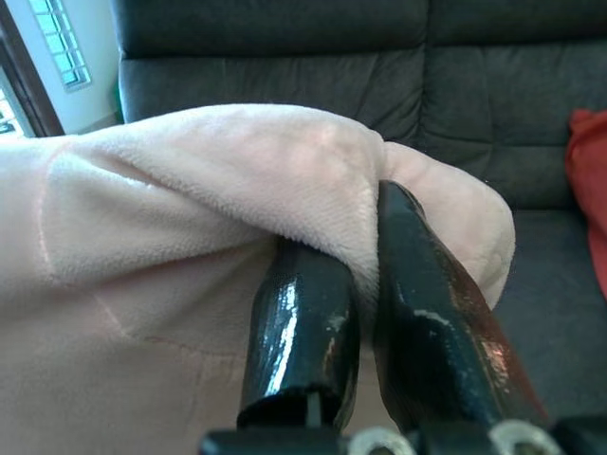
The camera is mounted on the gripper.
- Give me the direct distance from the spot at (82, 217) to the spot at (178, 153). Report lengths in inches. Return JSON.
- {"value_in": 0.9}
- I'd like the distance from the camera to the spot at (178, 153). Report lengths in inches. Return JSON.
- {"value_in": 3.0}
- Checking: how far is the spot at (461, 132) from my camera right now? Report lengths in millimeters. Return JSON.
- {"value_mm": 808}
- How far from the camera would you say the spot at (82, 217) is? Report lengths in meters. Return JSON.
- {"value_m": 0.076}
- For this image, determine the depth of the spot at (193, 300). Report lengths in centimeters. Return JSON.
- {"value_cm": 8.0}
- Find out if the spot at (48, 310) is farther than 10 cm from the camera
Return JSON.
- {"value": false}
